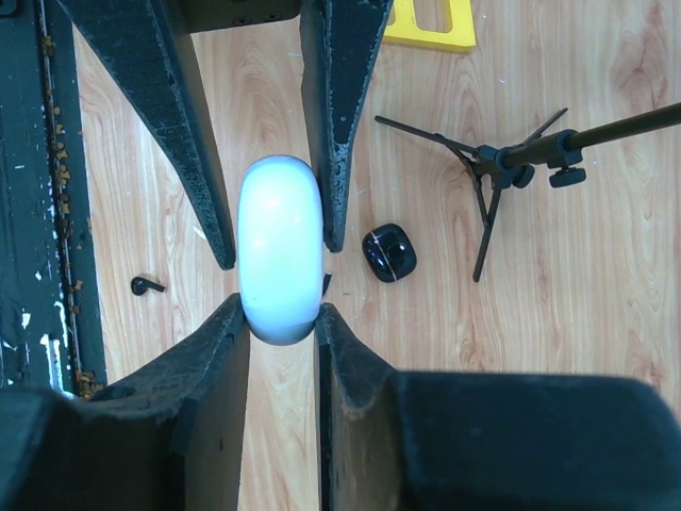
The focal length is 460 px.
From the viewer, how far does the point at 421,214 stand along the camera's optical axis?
0.46 metres

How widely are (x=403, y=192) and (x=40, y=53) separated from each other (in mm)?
373

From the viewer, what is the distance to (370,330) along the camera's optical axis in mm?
460

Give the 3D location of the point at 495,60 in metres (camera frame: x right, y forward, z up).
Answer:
(0.151, 0.461, 0.192)

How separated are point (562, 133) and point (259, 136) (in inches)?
10.15

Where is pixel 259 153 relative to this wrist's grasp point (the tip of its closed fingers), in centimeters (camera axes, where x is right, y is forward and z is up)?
(-6.0, 28.7, 11.5)

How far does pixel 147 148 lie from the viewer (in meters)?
0.42

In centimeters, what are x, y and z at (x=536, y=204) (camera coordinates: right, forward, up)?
(19.6, 47.5, 5.1)

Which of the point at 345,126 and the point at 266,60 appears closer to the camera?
the point at 345,126

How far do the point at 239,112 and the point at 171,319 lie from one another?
8.33 inches

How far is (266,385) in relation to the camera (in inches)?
17.71

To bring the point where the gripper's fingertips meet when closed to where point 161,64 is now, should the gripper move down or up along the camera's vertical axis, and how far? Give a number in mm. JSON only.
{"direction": "up", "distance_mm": 60}

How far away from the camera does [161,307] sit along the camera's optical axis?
432mm

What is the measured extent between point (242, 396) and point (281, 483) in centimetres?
38.6

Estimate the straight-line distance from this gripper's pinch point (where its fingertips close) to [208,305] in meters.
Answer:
0.31

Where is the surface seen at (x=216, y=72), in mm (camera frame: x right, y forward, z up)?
(-119, 426, 175)

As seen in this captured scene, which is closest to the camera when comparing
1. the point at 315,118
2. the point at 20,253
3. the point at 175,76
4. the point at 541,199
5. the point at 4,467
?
the point at 4,467

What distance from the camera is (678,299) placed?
50.1 centimetres

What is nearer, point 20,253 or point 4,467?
point 4,467

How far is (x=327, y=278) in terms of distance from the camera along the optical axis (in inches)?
17.68

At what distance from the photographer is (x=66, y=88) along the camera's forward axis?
1.361 ft

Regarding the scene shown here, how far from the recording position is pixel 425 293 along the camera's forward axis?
465 mm

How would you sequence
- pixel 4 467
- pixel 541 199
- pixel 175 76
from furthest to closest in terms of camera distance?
pixel 541 199 → pixel 175 76 → pixel 4 467

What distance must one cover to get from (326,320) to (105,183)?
0.38 meters

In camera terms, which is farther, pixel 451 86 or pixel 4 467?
pixel 451 86

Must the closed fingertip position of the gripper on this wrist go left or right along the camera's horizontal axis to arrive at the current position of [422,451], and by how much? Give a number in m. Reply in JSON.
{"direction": "right", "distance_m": 0.025}
